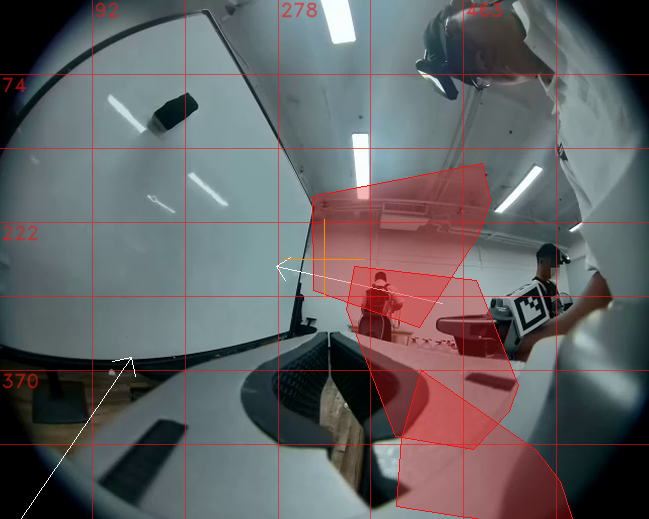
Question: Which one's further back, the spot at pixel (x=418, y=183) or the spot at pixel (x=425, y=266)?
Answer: spot at pixel (x=425, y=266)

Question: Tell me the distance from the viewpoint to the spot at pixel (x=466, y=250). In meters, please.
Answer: 3.22

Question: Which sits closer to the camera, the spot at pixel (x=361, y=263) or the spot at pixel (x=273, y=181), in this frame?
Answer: spot at pixel (x=273, y=181)

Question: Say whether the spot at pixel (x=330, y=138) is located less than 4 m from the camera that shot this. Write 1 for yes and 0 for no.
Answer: 1

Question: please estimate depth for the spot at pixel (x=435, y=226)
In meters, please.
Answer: 3.62

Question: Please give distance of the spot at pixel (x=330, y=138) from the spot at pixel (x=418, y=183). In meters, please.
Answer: 2.05

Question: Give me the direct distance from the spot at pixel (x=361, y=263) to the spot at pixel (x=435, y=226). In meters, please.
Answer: 2.31

